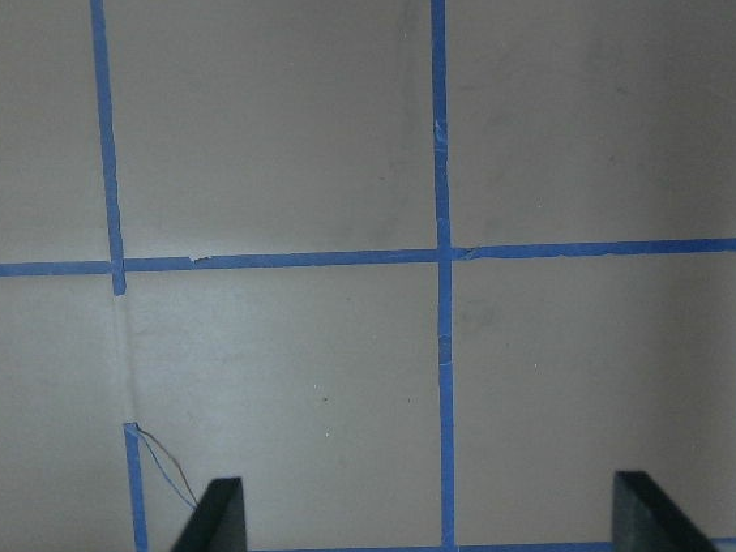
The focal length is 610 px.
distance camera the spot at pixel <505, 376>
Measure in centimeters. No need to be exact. 46 centimeters
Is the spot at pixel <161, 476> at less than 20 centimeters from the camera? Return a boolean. false
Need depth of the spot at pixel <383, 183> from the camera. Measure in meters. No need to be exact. 0.44 meters
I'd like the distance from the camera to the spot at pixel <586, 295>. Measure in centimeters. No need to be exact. 45 centimeters
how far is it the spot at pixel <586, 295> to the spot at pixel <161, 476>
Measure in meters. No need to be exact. 0.36 meters
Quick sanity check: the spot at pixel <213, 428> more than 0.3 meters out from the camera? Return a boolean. true
